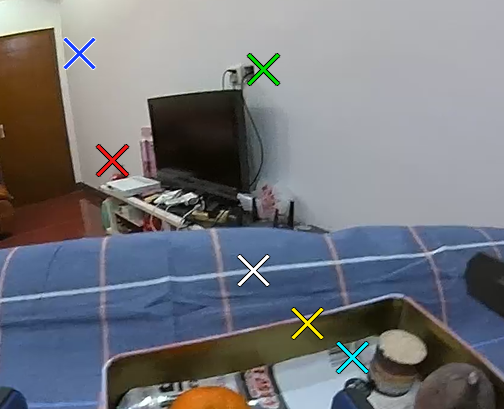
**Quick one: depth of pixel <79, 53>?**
3.26 m

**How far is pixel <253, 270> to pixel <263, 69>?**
1.41 m

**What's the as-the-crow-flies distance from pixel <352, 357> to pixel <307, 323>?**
0.05 m

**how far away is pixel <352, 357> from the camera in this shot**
0.23 m

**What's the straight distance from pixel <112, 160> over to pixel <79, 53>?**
1.30 m

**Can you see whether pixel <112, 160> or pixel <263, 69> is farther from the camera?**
pixel <112, 160>

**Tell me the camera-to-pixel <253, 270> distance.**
0.27 m

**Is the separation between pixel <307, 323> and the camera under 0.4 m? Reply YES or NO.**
YES

